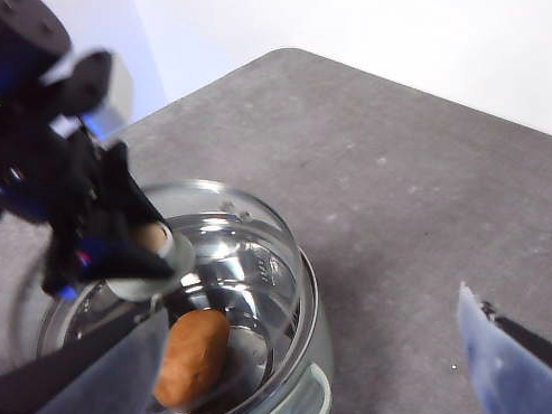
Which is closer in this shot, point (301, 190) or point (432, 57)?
point (301, 190)

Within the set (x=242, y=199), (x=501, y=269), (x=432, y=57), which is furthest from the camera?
(x=432, y=57)

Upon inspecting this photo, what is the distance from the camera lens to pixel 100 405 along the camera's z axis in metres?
0.097

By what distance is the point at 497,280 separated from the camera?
0.564m

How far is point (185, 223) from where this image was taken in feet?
1.649

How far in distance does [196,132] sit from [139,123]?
0.387 feet

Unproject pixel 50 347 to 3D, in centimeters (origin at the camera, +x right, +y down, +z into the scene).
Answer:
(-18.7, 11.8, 44.0)

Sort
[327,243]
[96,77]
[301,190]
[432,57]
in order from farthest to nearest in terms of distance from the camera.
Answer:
[432,57], [301,190], [327,243], [96,77]

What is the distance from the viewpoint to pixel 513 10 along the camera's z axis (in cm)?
69.8

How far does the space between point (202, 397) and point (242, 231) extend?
0.155 m

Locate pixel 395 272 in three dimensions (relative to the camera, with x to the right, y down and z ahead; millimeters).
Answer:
(144, 79, 597)

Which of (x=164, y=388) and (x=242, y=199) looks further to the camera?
(x=242, y=199)

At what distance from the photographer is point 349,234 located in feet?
2.149

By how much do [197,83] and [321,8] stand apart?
61.9cm

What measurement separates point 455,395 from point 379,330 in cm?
10.2

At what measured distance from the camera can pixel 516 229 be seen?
61.6 centimetres

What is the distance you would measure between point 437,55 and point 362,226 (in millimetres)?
366

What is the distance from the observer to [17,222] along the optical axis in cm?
77.3

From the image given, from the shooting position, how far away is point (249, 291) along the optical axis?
53.4 cm

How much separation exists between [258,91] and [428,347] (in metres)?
0.615

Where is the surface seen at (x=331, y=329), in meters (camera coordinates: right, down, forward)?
(0.062, 0.136, 0.553)

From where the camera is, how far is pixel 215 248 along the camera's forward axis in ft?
1.682

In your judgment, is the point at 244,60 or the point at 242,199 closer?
the point at 242,199
